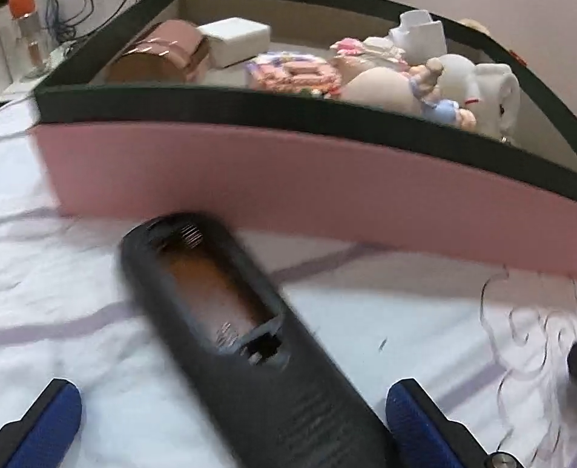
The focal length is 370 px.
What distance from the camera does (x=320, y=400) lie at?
9.5cm

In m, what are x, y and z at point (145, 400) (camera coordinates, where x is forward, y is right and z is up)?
(0.094, -0.040, -0.048)

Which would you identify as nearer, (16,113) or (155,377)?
(155,377)

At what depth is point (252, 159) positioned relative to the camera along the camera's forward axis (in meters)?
0.120

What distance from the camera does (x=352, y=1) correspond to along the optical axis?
0.897 feet

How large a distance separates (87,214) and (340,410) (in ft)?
0.390

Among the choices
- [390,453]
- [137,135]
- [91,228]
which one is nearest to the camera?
[390,453]

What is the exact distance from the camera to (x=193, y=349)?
0.324 ft

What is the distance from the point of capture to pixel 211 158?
0.120 m

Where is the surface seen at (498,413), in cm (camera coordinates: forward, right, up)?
(10.9, 8.0, -6.1)

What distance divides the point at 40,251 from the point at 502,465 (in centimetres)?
16.5

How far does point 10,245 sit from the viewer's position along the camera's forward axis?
12.0cm

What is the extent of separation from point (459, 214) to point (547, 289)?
76mm

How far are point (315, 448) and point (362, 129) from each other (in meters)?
0.094

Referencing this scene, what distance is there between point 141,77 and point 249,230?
0.091 metres

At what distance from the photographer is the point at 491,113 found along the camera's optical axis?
0.676 feet

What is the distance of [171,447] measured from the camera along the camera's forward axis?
0.285 feet

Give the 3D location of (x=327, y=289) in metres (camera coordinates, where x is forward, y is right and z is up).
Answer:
(0.133, 0.014, -0.020)

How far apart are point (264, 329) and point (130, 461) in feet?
0.180

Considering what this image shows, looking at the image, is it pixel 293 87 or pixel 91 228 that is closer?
pixel 91 228

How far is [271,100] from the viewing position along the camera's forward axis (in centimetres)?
10.8

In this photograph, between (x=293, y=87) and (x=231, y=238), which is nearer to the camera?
(x=231, y=238)

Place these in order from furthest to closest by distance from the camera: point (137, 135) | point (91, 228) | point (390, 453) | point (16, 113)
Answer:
point (16, 113), point (91, 228), point (137, 135), point (390, 453)
